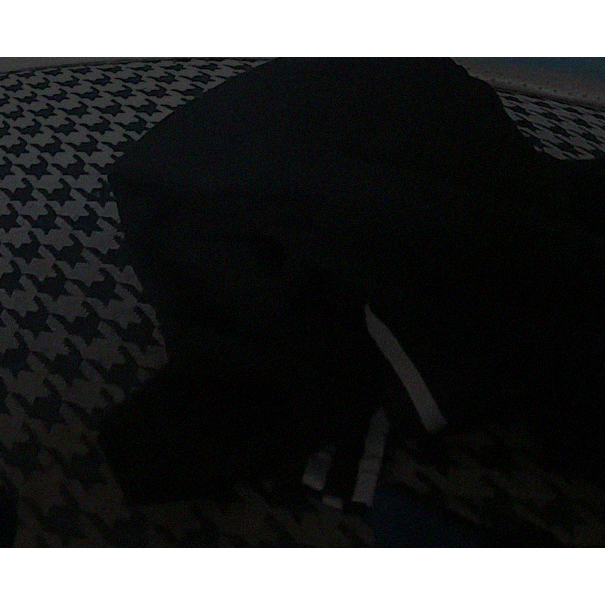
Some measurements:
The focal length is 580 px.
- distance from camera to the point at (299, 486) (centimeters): 18.4
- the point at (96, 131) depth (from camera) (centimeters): 32.3
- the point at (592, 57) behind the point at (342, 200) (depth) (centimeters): 23.0
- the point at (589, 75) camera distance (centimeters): 41.2
